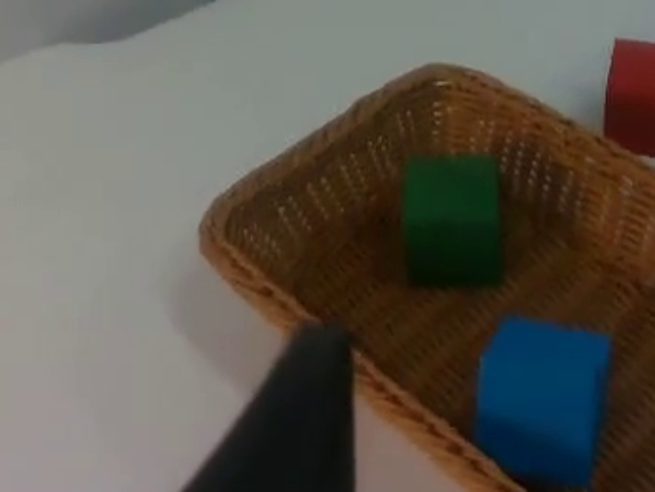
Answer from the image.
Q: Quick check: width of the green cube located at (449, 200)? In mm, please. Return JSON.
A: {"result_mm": 48}
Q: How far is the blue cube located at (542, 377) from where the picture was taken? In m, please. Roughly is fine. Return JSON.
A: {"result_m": 0.49}
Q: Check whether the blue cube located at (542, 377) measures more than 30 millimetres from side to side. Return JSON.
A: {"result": true}
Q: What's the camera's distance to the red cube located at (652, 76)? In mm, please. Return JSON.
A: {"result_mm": 675}
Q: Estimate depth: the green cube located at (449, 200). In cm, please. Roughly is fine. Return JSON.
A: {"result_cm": 59}
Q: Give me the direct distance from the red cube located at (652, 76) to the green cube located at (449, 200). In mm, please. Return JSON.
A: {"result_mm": 161}
